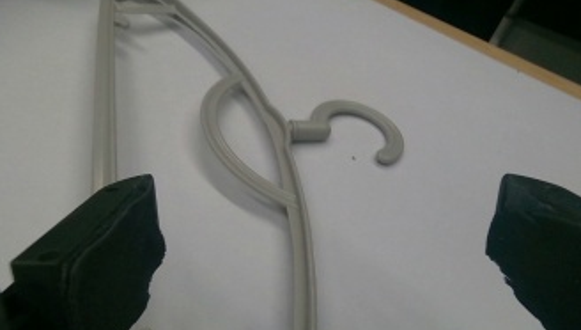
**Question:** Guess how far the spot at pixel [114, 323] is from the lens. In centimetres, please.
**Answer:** 7.0 cm.

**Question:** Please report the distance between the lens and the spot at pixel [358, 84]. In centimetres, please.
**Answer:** 30.6 cm.

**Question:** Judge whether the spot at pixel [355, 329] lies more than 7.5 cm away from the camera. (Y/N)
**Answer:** Y.

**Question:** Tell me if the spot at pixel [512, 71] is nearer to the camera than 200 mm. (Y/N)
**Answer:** N.

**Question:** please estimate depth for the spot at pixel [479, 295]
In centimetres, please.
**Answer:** 18.6 cm.

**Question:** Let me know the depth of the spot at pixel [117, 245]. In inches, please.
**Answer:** 2.8 in.

